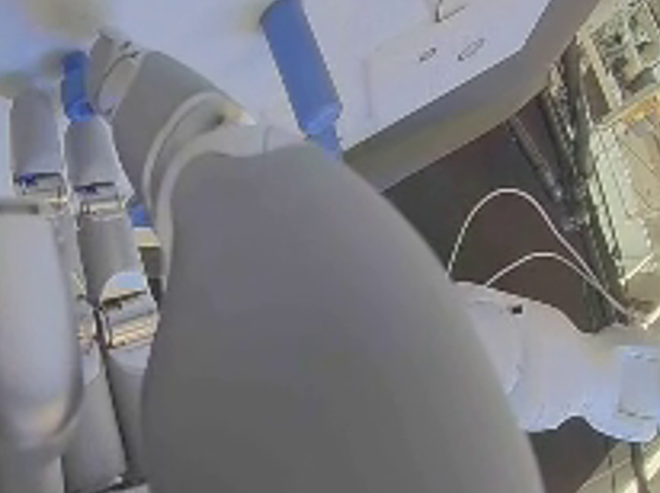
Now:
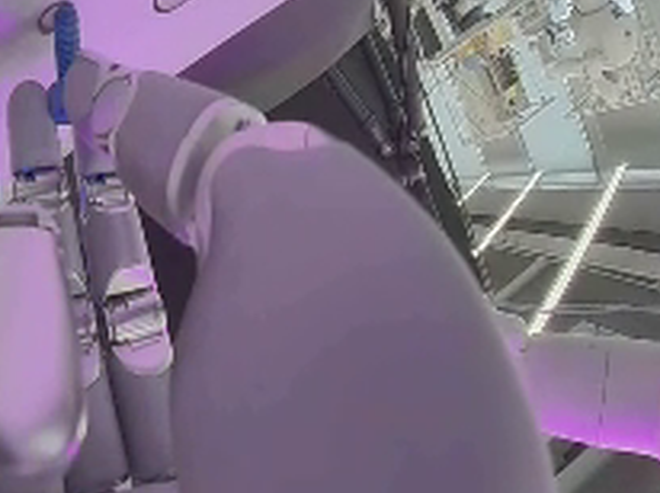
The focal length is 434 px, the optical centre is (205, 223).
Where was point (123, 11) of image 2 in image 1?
[441, 59]
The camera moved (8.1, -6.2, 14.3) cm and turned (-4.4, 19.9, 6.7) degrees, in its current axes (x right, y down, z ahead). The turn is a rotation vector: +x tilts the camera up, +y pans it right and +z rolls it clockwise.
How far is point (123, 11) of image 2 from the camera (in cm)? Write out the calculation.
In image 1: (441, 59)
Lens distortion: too large to triangulate
Estimated depth ~ 15.0 cm
